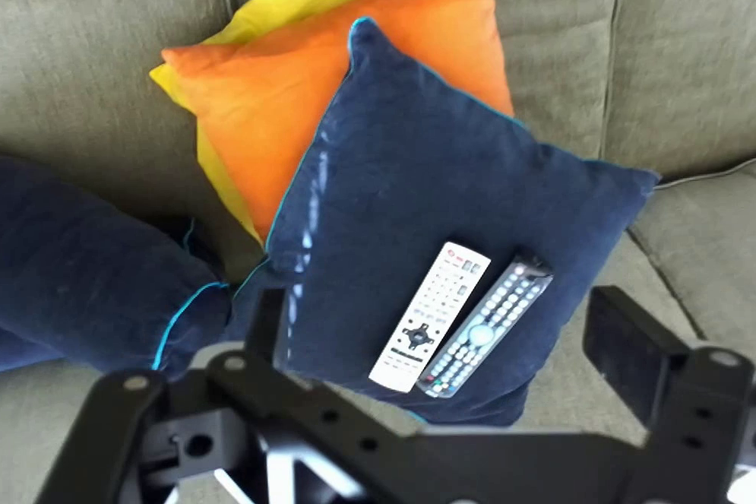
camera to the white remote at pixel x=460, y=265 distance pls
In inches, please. Roughly 22.6in from the viewpoint.
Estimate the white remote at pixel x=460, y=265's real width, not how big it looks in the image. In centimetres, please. 5.2cm, roughly.
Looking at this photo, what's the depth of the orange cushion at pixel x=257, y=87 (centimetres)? Approximately 63.9cm.
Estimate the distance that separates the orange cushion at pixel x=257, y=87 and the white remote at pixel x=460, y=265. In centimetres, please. Straight line: 30.4cm.
